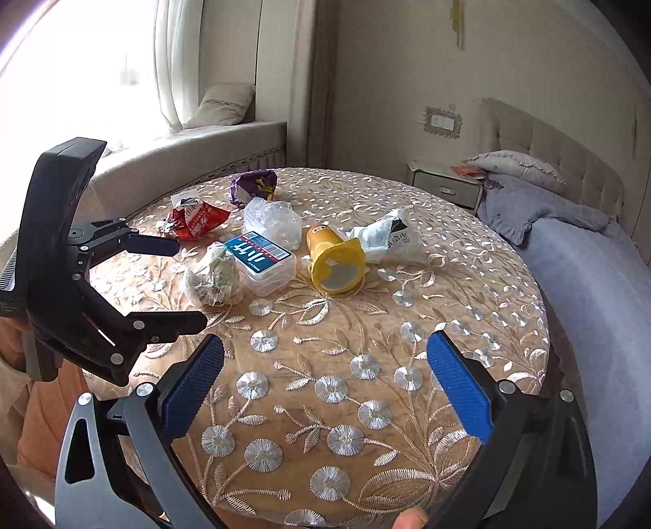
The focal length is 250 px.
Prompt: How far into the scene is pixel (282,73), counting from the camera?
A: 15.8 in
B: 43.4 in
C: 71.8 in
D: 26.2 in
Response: B: 43.4 in

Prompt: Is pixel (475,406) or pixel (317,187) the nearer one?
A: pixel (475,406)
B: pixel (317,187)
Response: A: pixel (475,406)

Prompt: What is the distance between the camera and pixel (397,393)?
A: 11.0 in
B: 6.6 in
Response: B: 6.6 in

